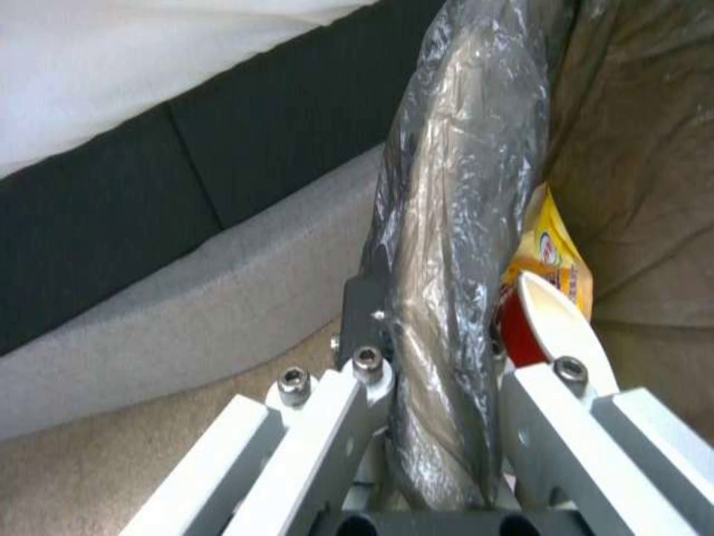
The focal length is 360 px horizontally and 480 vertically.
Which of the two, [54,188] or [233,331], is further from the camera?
[233,331]

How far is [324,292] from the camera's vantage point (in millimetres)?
437

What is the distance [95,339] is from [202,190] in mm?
148

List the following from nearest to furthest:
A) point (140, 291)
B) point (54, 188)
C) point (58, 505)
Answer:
point (54, 188)
point (140, 291)
point (58, 505)

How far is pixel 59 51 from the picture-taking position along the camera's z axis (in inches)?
8.51

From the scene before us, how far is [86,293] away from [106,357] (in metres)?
0.07

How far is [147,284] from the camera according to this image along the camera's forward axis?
0.34 m

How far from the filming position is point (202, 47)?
25.3cm

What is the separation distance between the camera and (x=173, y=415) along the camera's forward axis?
478 millimetres

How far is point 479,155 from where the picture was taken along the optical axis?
0.355ft

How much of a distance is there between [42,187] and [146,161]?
0.07 metres

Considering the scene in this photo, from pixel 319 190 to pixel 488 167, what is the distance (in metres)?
0.28

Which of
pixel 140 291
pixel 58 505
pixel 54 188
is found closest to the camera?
pixel 54 188

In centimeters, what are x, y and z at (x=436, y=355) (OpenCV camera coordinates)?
(2.1, 1.7, 9.7)

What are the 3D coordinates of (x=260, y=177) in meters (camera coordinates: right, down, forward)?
(-0.089, -0.064, 0.336)

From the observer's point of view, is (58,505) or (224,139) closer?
(224,139)

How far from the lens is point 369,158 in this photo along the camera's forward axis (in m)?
0.38

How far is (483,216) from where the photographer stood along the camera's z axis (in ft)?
0.34

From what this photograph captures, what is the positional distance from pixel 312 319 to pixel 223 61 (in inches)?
9.98

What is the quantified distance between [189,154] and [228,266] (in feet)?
0.29

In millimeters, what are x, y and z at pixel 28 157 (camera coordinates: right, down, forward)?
(-220, -56, 241)

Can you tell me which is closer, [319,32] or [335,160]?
[319,32]

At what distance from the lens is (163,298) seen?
1.099 feet
